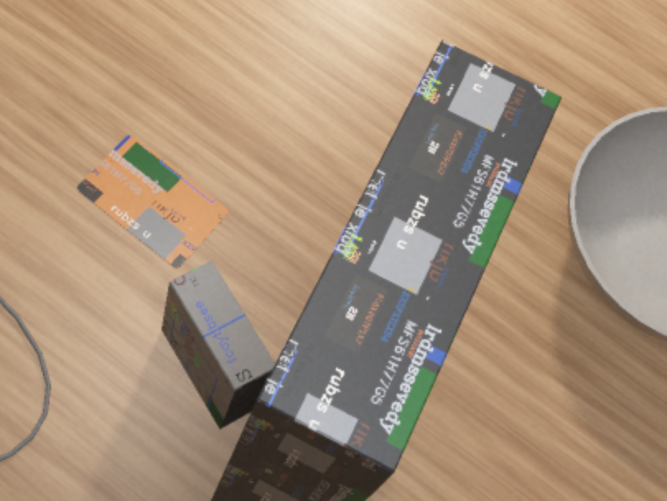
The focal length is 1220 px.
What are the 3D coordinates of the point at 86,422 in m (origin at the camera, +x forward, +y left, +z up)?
(0.721, 0.147, -0.103)

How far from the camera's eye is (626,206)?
0.840m

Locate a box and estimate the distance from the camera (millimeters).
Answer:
[216, 343], 667 millimeters

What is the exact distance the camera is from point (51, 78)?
805 millimetres

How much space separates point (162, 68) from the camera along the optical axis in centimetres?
82.3

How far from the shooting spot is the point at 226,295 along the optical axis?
0.679m

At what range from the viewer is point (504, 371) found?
78.3 cm

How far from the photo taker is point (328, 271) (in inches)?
18.64

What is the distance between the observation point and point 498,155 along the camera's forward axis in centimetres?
50.7

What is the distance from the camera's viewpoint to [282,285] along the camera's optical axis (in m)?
0.778
